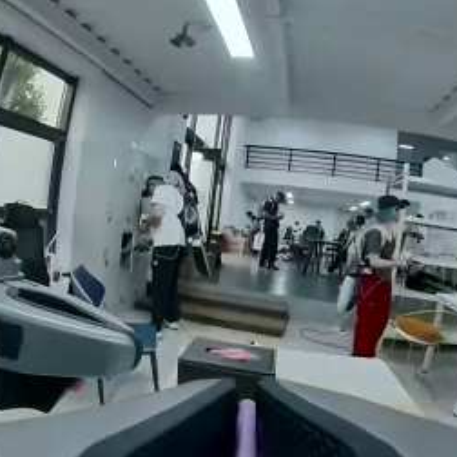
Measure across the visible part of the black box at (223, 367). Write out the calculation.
True size ≈ 19.5 cm
Opposite edges: (180, 360), (273, 376)
Apparent size = √((273 - 180)² + (376 - 360)²) = 94 px
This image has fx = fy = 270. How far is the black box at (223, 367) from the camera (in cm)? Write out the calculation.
Distance from the camera = focal length × true size / apparent size = 270 × 19.5 / 94 = 56.0 cm
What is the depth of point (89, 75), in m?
2.36
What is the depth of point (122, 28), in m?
2.01
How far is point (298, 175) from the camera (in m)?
3.92
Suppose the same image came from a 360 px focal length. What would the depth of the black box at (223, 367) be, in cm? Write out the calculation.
Distance from the camera = focal length × true size / apparent size = 360 × 19.5 / 94 = 74.7 cm
